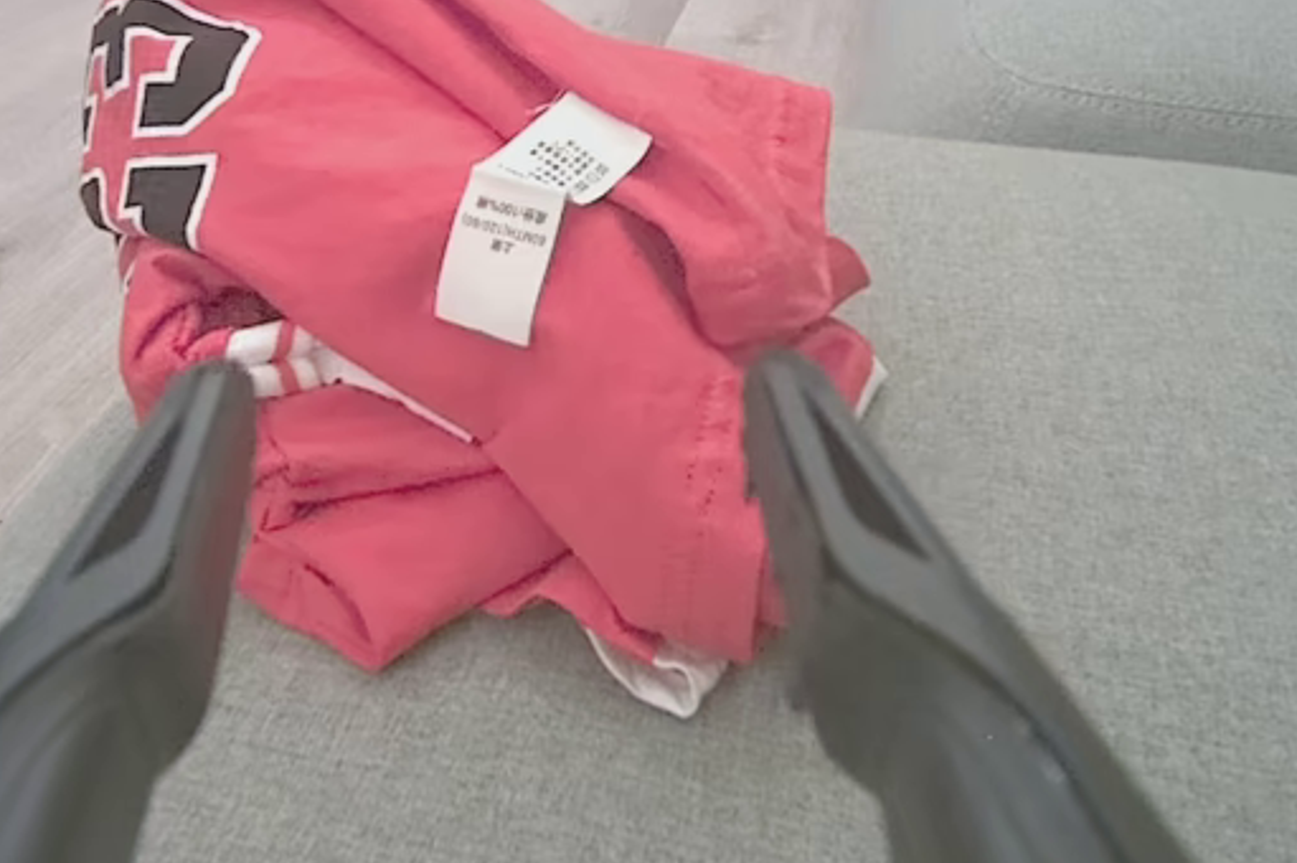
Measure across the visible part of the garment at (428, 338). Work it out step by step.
Actual size ≈ 14.9 cm
Edge pixels: (305, 630), (565, 18)
Size in pixels = √((565 - 305)² + (630 - 18)²) = 665 px
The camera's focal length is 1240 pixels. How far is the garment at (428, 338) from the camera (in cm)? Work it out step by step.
Depth = focal length · actual size / size in pixels = 1240 · 14.9 / 665 = 27.8 cm
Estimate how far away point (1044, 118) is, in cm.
64.3
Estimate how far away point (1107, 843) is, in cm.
6.4
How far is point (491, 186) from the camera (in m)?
0.263
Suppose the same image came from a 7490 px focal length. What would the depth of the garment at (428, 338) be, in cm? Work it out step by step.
Depth = focal length · actual size / size in pixels = 7490 · 14.9 / 665 = 167.8 cm
